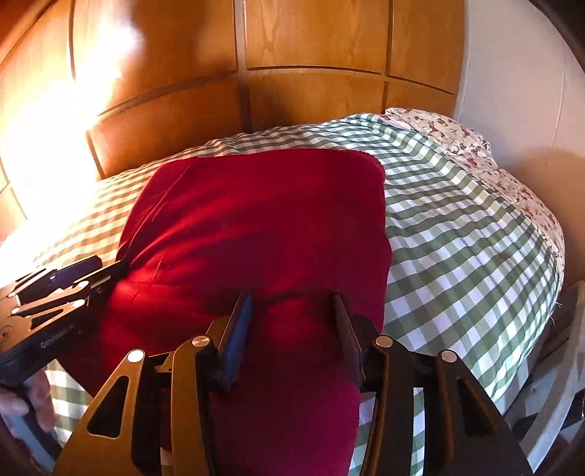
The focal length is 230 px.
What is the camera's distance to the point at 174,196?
171 millimetres

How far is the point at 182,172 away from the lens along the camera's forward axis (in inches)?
7.37

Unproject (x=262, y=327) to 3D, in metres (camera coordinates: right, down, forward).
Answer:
(-0.016, 0.041, 0.109)

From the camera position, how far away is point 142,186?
28.5 centimetres

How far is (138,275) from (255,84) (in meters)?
0.464

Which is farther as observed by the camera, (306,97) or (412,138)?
(306,97)

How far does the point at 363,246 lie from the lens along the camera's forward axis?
0.143 metres

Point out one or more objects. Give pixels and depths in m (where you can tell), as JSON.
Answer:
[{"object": "red cloth", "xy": [256, 227], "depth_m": 0.147}, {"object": "bed", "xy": [457, 234], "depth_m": 0.227}, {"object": "floral pillow", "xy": [457, 136], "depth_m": 0.430}, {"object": "wooden headboard", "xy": [314, 44]}]

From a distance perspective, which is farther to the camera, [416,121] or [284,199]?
[416,121]

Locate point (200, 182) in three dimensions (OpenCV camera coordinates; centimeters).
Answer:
(-8.1, -5.4, 17.9)

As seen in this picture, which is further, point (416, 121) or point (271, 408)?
point (416, 121)

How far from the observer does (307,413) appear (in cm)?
8.4

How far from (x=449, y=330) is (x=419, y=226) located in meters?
0.129

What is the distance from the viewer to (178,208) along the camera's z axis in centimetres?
16.3

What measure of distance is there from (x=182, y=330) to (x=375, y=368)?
0.096 m

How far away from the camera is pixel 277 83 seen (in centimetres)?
41.5

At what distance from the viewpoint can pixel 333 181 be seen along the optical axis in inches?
6.85

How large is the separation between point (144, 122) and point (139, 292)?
1.493 ft
